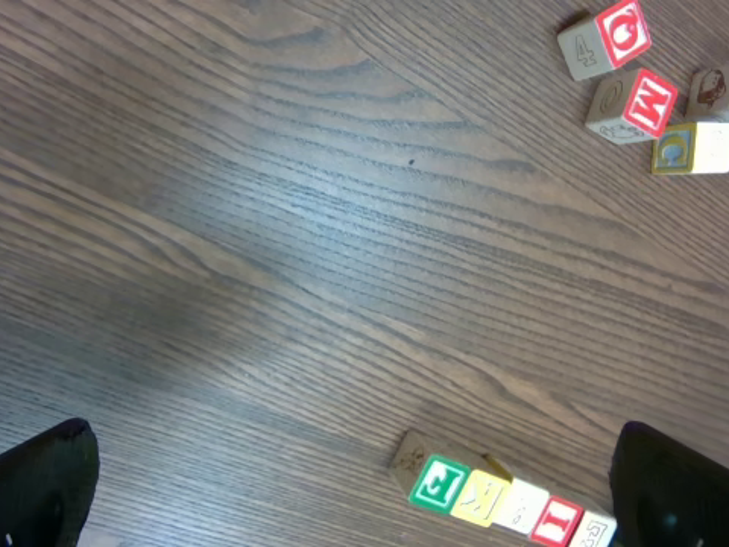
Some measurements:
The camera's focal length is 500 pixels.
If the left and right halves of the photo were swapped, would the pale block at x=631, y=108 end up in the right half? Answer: No.
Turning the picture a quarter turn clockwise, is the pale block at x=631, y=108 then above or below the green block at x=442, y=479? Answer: Below.
